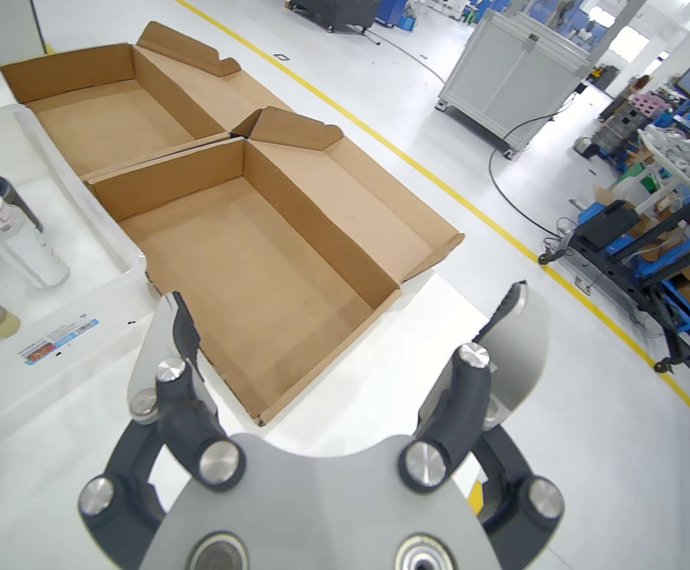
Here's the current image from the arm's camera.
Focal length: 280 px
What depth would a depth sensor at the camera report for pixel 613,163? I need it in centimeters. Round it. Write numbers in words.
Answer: three hundred eighty-two centimetres
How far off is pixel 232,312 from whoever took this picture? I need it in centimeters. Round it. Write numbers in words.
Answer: thirty-three centimetres
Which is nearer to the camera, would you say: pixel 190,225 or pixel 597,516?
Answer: pixel 190,225
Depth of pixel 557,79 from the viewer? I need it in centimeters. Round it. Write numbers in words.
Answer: two hundred five centimetres
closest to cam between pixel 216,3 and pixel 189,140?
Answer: pixel 189,140
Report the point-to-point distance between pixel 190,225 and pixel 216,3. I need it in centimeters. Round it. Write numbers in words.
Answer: three hundred fifty-eight centimetres
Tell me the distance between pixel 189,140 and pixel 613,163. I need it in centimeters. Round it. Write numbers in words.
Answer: five hundred sixty-seven centimetres
